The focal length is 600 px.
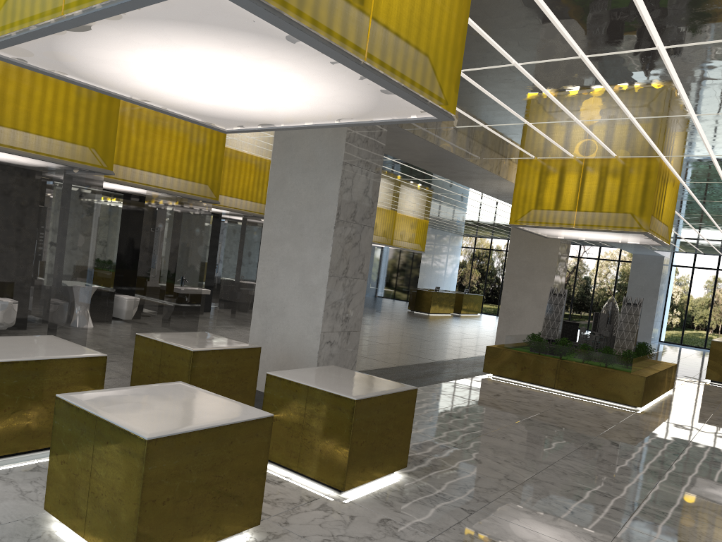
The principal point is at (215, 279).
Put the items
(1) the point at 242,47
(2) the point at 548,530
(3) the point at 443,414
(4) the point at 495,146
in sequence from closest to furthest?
(1) the point at 242,47 → (2) the point at 548,530 → (3) the point at 443,414 → (4) the point at 495,146

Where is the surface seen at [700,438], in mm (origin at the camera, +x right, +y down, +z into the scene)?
(9722, 3172, 12060)

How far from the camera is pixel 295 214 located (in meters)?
11.1

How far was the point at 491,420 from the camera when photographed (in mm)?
11372

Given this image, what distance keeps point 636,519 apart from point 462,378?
8.65 m

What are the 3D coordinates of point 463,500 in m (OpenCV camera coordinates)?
(2.95, 2.61, 7.16)

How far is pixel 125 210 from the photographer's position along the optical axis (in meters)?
18.6

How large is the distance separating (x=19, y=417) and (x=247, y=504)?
9.06ft

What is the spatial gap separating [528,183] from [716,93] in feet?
21.3

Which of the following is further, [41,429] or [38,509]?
[41,429]

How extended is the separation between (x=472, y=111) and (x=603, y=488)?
7.20 metres

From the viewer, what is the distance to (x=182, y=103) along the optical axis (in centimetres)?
663

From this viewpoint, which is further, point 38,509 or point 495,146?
point 495,146

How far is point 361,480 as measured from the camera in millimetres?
6951

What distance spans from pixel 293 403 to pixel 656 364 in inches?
602

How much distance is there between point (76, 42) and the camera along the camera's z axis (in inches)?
195

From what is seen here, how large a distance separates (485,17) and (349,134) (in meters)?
3.19

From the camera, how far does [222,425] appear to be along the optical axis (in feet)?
16.7

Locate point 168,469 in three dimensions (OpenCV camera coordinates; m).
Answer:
(-0.37, 1.47, 4.67)

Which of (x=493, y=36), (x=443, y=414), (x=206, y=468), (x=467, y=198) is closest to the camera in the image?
(x=206, y=468)

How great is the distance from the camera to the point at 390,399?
7.23 m

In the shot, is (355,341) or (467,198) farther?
(467,198)

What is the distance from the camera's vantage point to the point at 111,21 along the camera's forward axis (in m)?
4.35
